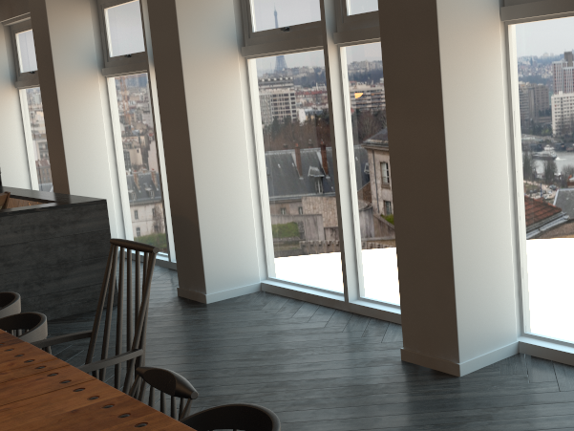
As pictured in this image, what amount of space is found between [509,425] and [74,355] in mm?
3040

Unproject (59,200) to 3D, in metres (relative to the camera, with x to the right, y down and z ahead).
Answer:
(-1.66, -0.12, 6.92)

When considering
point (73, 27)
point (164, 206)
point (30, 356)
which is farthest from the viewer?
point (73, 27)

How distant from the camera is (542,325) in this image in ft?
14.0

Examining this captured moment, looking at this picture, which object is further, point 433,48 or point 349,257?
point 349,257

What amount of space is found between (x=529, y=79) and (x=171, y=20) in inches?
122

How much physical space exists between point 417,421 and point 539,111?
5.66 ft

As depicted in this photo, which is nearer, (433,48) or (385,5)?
(433,48)

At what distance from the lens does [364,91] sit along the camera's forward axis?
536 centimetres

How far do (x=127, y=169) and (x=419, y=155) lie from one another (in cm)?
522

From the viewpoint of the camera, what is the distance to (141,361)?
284 cm

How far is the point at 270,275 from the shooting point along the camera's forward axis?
6763 millimetres

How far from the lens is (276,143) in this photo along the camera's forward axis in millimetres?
6390

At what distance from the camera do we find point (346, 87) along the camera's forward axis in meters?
5.52

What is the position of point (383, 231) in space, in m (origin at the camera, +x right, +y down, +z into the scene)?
(0.64, 0.11, 5.41)

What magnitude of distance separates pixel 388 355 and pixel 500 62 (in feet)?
5.86

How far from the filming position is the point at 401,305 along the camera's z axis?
446cm

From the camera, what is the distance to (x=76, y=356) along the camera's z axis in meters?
5.48

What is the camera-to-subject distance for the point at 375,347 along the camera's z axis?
15.8 feet

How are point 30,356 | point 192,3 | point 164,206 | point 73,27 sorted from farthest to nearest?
point 73,27, point 164,206, point 192,3, point 30,356

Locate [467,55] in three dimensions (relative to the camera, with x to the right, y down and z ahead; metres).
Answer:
(0.90, -0.82, 4.00)

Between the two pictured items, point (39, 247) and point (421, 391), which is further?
point (39, 247)

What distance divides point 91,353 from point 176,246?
3737 millimetres
